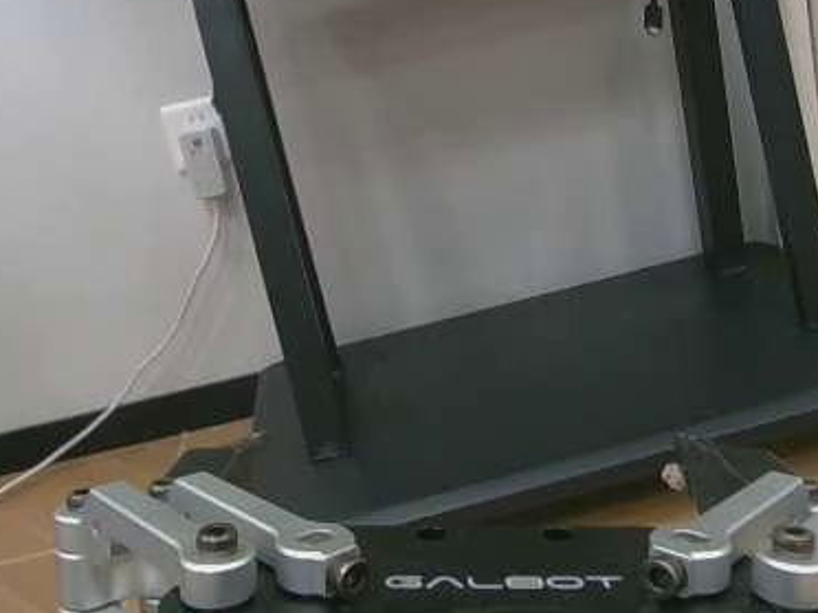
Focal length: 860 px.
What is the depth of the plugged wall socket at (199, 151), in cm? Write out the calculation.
True span ≈ 12.6 cm
Edges: (186, 101), (212, 198)
Apparent span = sqrt((212 - 186)^2 + (198 - 101)^2) = 100 px
Distance = focal length * true span / apparent span = 860 * 12.6 / 100 = 108.4 cm
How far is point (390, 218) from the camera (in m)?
1.143
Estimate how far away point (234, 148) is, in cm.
81.6
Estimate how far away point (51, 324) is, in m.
1.136
